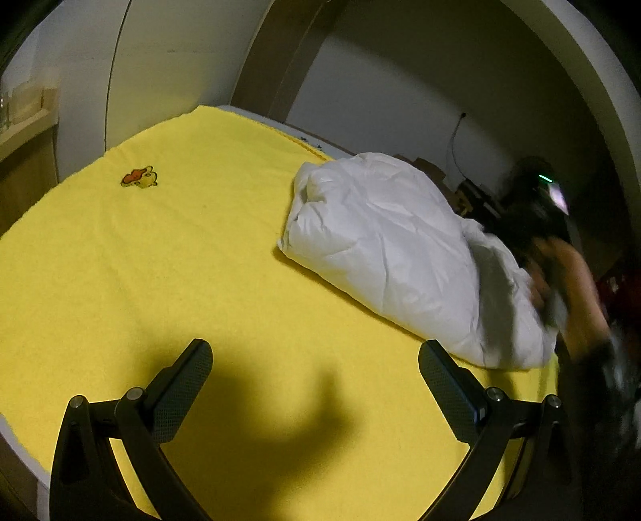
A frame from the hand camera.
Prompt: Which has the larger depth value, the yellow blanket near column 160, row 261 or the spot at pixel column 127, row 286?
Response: the yellow blanket near column 160, row 261

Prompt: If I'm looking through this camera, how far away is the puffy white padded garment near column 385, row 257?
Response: ~10.2in

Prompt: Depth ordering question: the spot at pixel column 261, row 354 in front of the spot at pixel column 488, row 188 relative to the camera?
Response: yes

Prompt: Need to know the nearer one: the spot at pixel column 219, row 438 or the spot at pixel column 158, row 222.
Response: the spot at pixel column 219, row 438

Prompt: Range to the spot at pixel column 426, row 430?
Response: ~8.7in

